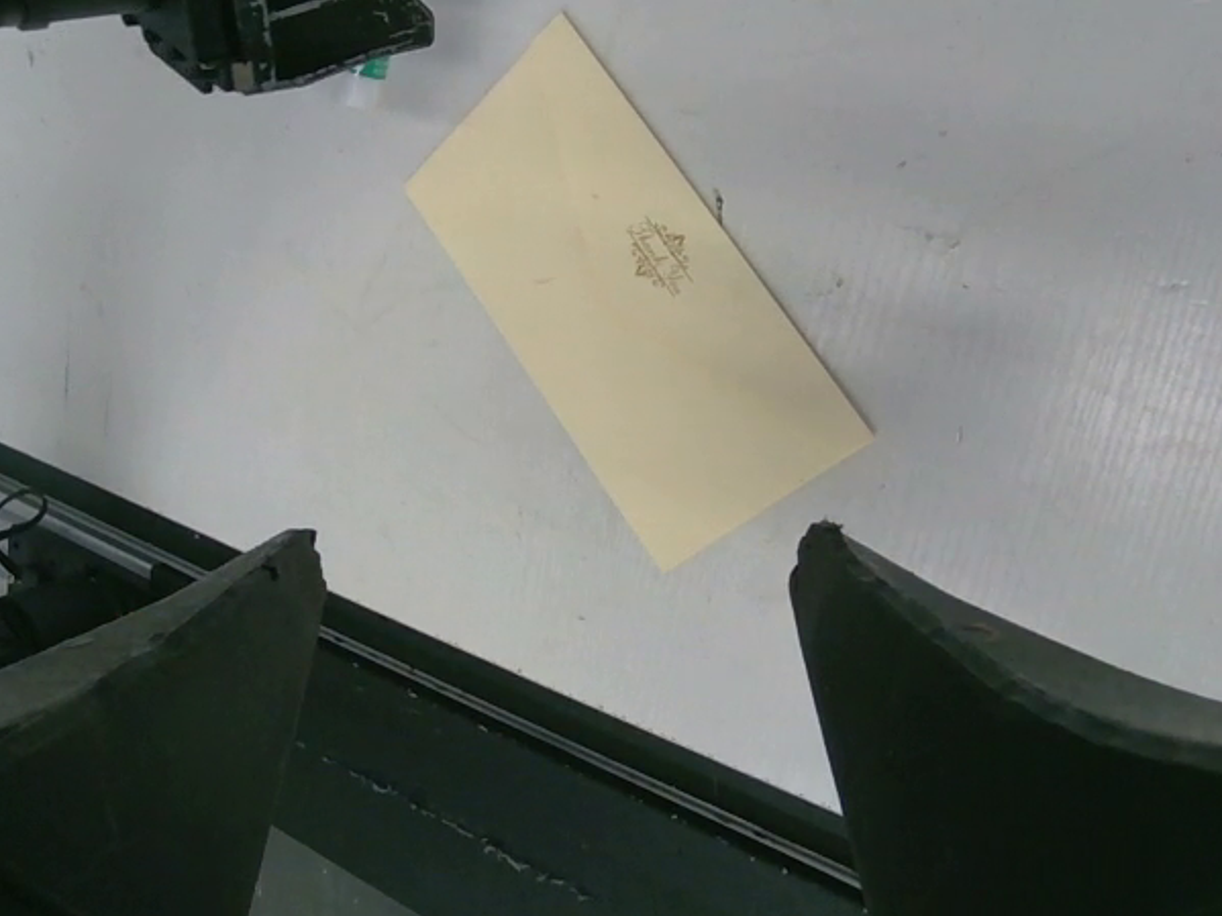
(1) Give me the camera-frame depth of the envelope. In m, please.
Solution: About 0.370 m from the camera.
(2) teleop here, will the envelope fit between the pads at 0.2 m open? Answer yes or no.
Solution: yes
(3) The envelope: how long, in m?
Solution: About 0.219 m.
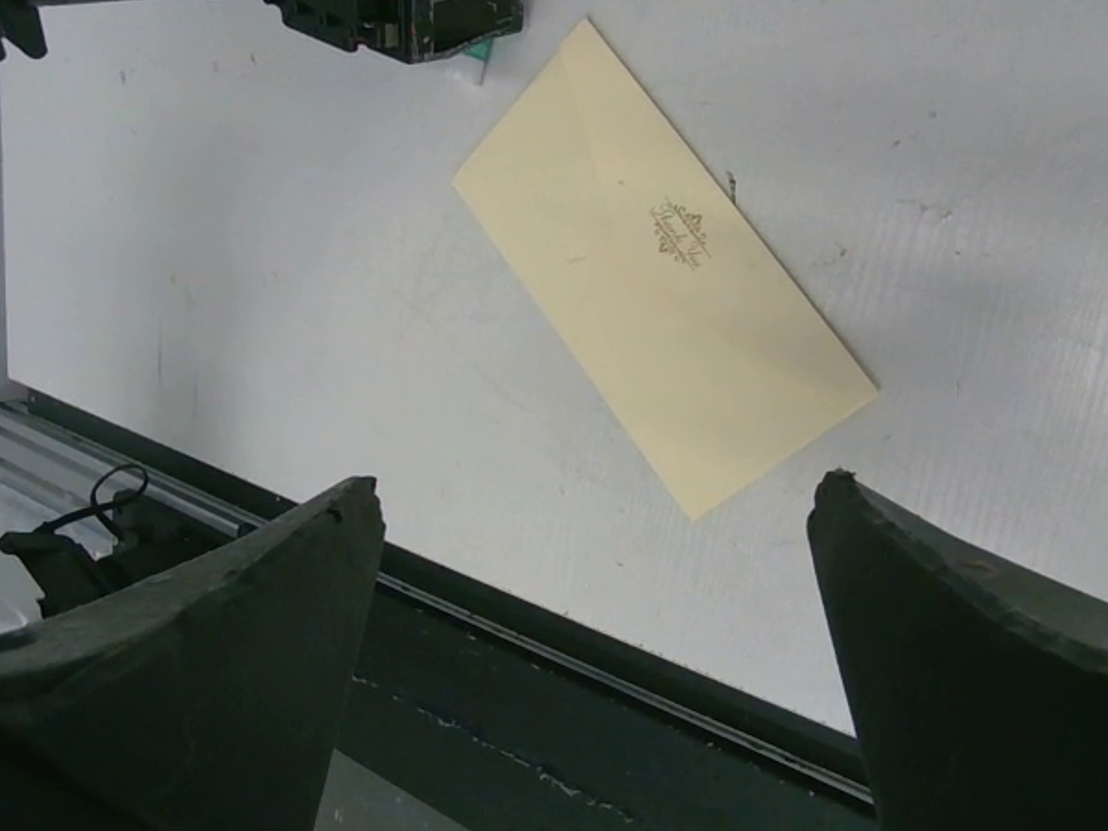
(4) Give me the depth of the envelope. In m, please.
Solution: About 0.366 m from the camera.
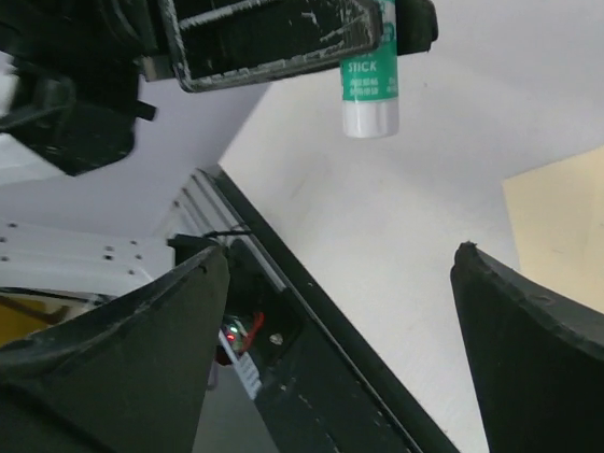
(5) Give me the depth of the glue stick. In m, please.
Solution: About 0.150 m from the camera.
